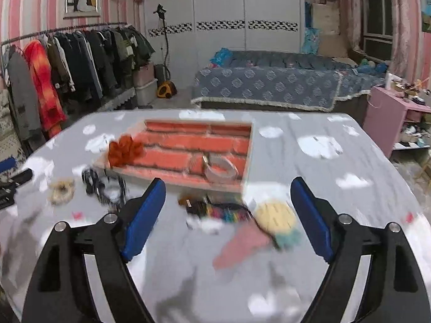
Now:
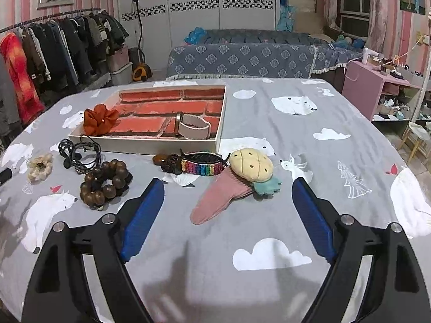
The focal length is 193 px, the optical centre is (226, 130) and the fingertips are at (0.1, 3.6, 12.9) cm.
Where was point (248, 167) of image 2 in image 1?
[272, 222]
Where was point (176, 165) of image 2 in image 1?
[202, 209]
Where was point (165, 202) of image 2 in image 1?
[188, 243]
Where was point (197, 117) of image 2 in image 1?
[224, 159]
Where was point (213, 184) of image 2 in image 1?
[237, 234]
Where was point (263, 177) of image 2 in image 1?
[285, 231]
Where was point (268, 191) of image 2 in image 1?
[288, 242]
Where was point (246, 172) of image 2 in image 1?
[270, 227]
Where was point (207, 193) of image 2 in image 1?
[231, 242]
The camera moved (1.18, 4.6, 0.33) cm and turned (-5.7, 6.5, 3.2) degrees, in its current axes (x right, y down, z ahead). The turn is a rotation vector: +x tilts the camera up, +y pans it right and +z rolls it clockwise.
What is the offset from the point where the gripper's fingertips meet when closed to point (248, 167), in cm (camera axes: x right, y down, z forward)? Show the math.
In image 1: (272, 222)
Lens distortion: too large to triangulate
Depth ≈ 22.9 cm
Right of the camera = (x - centre x) × depth / focal length = (248 - 226) × 22.9 / 193 = 2.6 cm
Down from the camera = (y - centre y) × depth / focal length = (167 - 130) × 22.9 / 193 = 4.4 cm
From the fingertips = (right, down, depth) - fingertips = (2.6, 4.4, 22.9) - (0.1, 3.6, 12.9) = (2.5, 0.8, 10.0) cm
Between the fingers? no
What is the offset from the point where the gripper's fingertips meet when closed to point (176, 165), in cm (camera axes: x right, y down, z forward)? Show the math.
In image 1: (202, 209)
Lens distortion: too large to triangulate
Depth ≈ 26.9 cm
Right of the camera = (x - centre x) × depth / focal length = (176 - 226) × 26.9 / 193 = -7.0 cm
Down from the camera = (y - centre y) × depth / focal length = (165 - 130) × 26.9 / 193 = 4.9 cm
From the fingertips = (right, down, depth) - fingertips = (-7.0, 4.9, 26.9) - (0.1, 3.6, 12.9) = (-7.1, 1.3, 14.0) cm
Between the fingers? no
